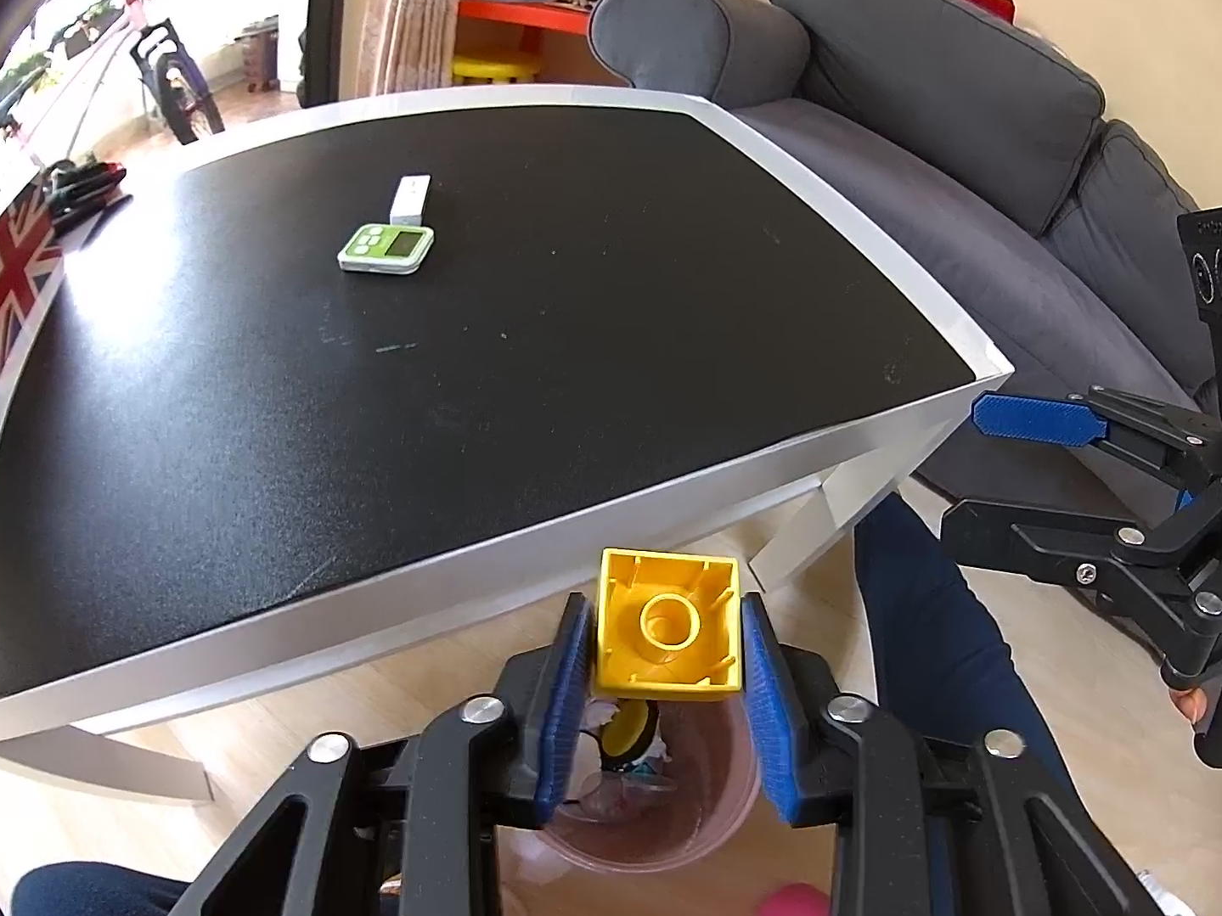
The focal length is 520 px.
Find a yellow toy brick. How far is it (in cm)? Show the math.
Pixel: (669, 626)
Opposite edges: (668, 699), (670, 552)
Size in the image = √((670 - 668)² + (699 - 552)²) = 147 px
Physical size ≈ 3.3 cm
Depth = focal length · physical size / size in the image = 520 · 3.3 / 147 = 11.7 cm
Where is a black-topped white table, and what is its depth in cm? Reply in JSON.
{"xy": [822, 196], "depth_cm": 44.5}
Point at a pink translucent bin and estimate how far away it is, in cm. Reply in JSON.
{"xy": [710, 826], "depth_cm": 36.6}
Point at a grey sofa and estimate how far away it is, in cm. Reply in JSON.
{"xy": [956, 121], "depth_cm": 77.5}
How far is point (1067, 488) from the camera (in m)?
0.725
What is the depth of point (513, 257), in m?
0.259
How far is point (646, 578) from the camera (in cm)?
11.6
